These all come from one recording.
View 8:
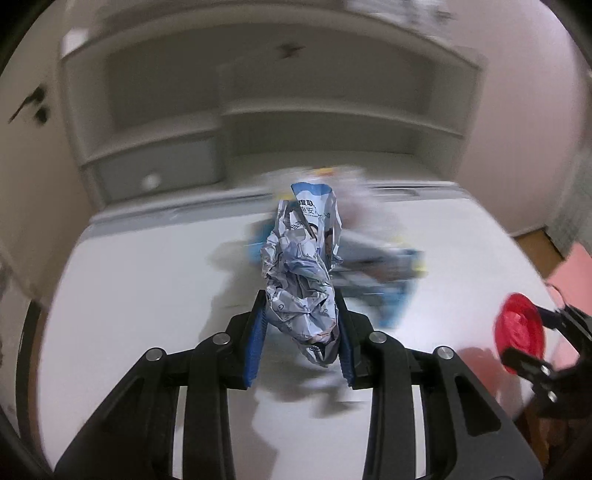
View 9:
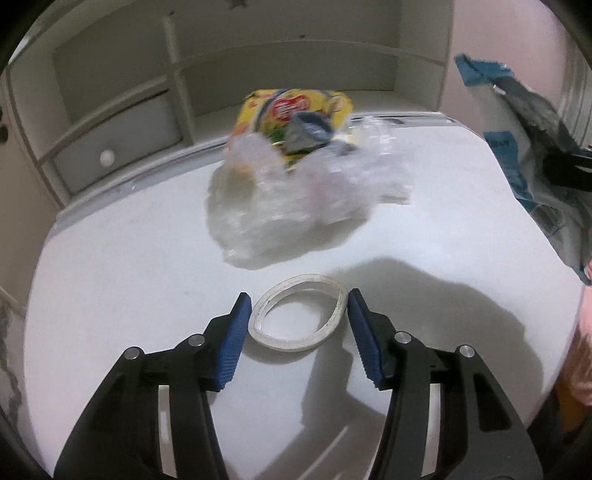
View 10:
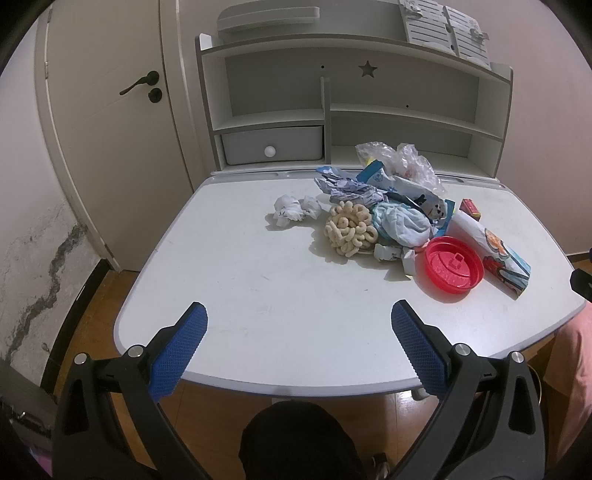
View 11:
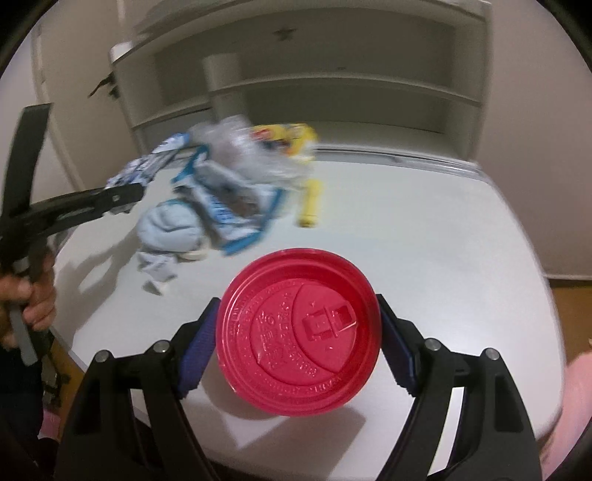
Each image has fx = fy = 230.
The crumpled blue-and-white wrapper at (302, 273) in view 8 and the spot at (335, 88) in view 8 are 44.5 centimeters apart.
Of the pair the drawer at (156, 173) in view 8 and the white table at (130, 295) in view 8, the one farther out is the drawer.
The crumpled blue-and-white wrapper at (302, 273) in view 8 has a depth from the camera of 10.6 centimeters.
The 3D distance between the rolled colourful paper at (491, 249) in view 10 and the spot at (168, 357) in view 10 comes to 33.8 centimeters.
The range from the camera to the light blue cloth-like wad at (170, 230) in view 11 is 19.1 centimeters.
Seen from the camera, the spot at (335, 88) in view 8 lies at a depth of 39.2 centimeters.
